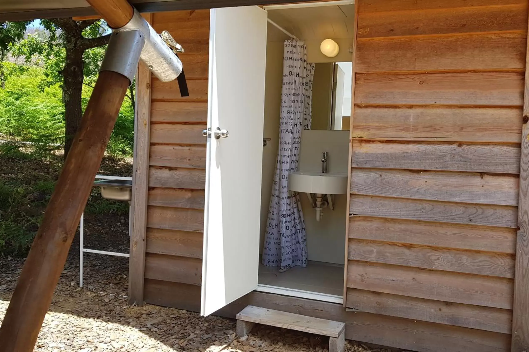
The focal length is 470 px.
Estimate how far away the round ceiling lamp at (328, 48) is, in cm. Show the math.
Edges: (320, 48), (339, 48)
Real size ~ 17.3 cm
Apparent size = 339 - 320 = 19 px
Depth = focal length * real size / apparent size = 470 * 17.3 / 19 = 427.9 cm
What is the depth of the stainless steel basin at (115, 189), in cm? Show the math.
Edges: (93, 184), (131, 186)
Real size ~ 29.0 cm
Apparent size = sqrt((131 - 93)**2 + (186 - 184)**2) = 38 px
Depth = focal length * real size / apparent size = 470 * 29.0 / 38 = 358.7 cm
